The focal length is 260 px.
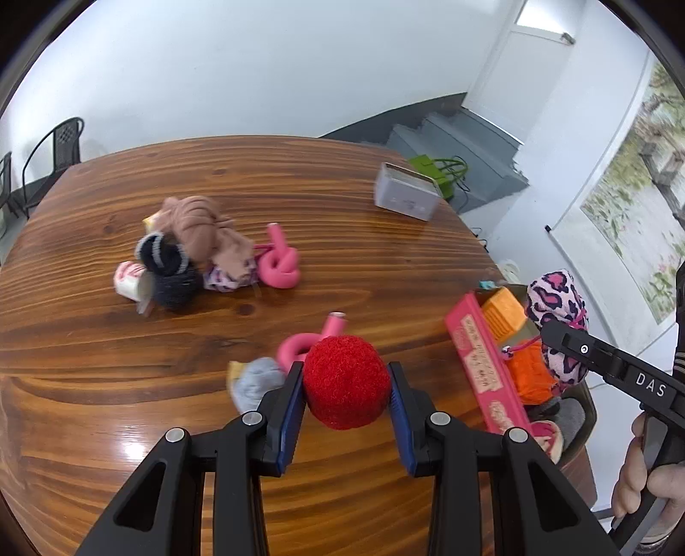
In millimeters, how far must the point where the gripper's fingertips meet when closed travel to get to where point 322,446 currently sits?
115

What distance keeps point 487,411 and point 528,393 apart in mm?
57

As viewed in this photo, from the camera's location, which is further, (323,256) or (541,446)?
(323,256)

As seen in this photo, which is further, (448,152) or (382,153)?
(448,152)

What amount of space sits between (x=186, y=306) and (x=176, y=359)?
2.38 inches

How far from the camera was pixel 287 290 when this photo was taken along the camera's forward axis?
28.8 cm

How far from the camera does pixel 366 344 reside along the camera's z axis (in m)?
0.108

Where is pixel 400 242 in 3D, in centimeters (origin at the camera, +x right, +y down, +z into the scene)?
(8.4, -9.0, 39.6)

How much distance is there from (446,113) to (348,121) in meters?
0.775

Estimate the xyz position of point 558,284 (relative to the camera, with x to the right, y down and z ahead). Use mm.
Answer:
(153, -12, 145)

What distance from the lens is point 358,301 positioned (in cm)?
30.5

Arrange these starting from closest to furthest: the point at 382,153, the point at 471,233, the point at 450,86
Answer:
the point at 471,233
the point at 382,153
the point at 450,86

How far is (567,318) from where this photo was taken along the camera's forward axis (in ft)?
0.449

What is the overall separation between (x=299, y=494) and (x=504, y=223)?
5.215ft

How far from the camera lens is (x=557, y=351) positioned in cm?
13.5

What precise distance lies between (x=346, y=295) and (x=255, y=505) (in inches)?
10.48

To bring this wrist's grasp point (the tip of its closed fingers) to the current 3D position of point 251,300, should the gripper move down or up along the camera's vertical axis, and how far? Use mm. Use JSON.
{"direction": "up", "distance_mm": 35}

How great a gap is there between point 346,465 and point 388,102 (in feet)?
6.525

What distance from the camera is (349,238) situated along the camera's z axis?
0.370 meters

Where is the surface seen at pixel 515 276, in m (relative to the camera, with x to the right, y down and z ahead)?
(0.460, -0.066, 0.613)

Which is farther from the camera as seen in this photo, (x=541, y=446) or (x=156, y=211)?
(x=156, y=211)

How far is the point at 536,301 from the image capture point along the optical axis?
15.6 cm

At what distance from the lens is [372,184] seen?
493 millimetres

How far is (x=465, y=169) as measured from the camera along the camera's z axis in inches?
43.38

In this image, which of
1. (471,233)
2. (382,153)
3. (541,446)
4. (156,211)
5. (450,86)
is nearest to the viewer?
(541,446)

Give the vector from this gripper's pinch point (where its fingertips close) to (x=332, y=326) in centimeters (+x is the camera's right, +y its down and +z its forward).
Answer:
(-1.3, -1.2, 10.5)

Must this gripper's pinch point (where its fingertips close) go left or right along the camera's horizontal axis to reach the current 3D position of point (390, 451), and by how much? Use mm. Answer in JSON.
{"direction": "right", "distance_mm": 40}
